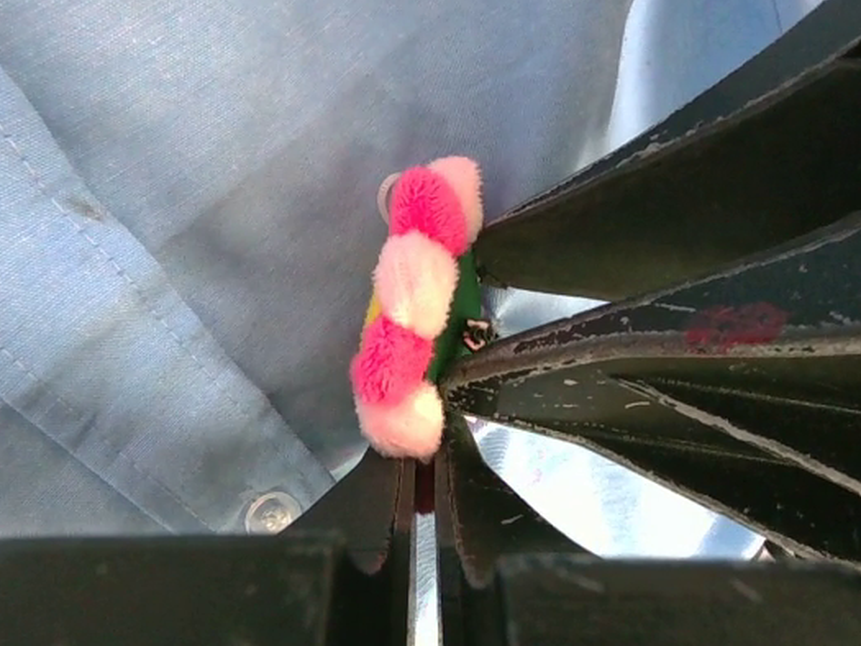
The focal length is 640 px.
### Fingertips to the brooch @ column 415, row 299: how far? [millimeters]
53

